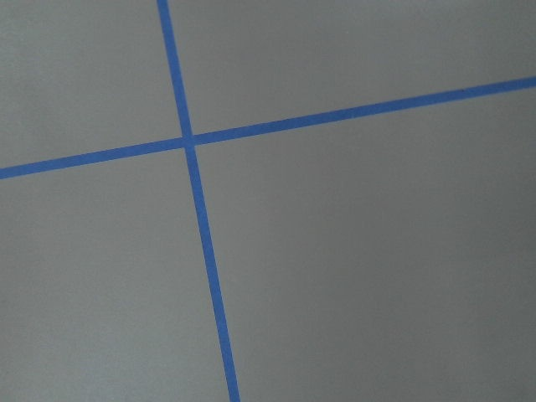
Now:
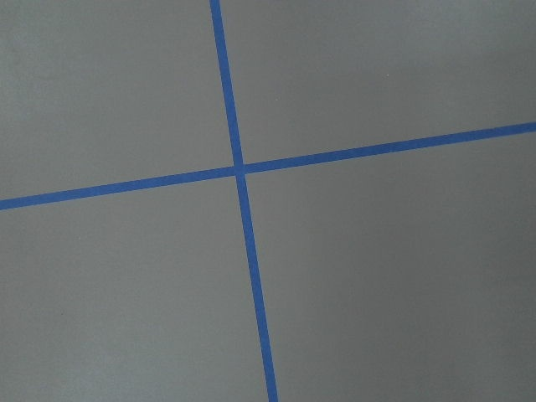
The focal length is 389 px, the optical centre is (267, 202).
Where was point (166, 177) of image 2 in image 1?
[109, 151]
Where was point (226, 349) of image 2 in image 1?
[180, 334]
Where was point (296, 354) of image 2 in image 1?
[255, 338]
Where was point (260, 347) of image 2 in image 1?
[217, 332]
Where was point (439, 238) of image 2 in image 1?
[406, 210]
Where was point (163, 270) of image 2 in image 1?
[110, 252]
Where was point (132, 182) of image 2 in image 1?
[73, 158]
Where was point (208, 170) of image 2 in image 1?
[155, 142]
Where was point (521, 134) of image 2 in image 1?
[494, 95]
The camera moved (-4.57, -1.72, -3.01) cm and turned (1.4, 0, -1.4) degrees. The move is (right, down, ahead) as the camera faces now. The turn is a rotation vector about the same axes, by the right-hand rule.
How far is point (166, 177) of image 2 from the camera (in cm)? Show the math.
Same point in image 1: (109, 151)
Lens distortion: small
Without the rotation = (109, 151) rotated by (-1.4, 0, 1.4) degrees = (111, 157)
Shift in x = 111 - 166 = -55 px
Pixels from centre = 111 - 267 = -156 px
Depth = (focal length * move right - pixels from centre * move ahead) / shift = (389 * (-4.57) - (-156) * (-3.01)) / (-55) = (-1777.73 - 469.56) / (-55) = -2247.29 / (-55) = 40.9 cm
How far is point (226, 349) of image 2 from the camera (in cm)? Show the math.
Same point in image 1: (180, 334)
Lens distortion: small
Without the rotation = (180, 334) rotated by (-1.4, 0, 1.4) degrees = (176, 342)
Shift in x = 176 - 226 = -50 px
Pixels from centre = 176 - 267 = -91 px
Depth = (focal length * move right - pixels from centre * move ahead) / shift = (389 * (-4.57) - (-91) * (-3.01)) / (-50) = (-1777.73 - 273.91) / (-50) = -2051.64 / (-50) = 41.0 cm
